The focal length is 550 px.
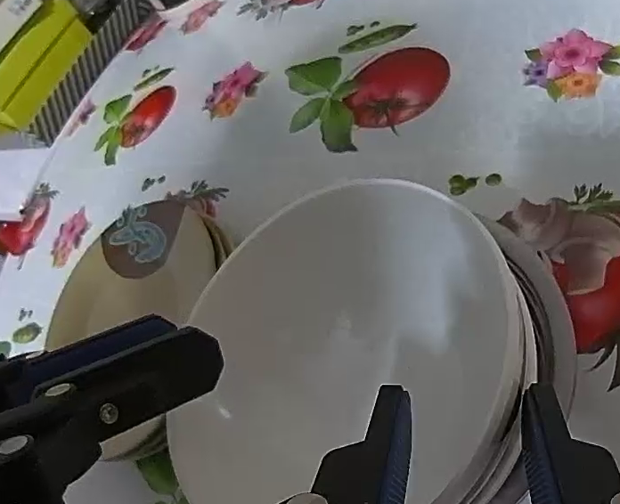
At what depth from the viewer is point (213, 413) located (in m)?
0.167

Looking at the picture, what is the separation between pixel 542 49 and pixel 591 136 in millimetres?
73

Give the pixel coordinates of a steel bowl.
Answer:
(555, 313)

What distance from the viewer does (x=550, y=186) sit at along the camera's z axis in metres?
0.227

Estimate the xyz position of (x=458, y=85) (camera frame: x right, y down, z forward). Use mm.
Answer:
(79, -94, 287)

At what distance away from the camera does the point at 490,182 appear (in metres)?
0.245

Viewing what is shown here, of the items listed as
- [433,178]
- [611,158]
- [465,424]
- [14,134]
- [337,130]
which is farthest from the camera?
[14,134]

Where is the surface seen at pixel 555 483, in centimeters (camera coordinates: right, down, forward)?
(3.9, 3.9, 7.8)

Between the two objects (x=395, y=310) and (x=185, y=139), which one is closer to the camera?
(x=395, y=310)

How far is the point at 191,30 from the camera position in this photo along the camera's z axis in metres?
0.514

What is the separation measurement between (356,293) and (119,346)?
77mm

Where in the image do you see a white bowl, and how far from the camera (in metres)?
(354, 313), 0.171 metres

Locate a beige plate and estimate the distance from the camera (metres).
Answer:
[105,278], 0.328 metres

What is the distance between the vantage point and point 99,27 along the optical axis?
62.4 centimetres

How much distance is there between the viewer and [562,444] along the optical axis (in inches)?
3.44

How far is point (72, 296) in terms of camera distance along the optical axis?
33.4cm

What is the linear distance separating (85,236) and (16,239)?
14.4 cm

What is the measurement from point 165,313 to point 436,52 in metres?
0.217

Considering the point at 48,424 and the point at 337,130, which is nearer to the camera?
the point at 48,424

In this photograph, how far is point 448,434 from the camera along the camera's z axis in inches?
5.29
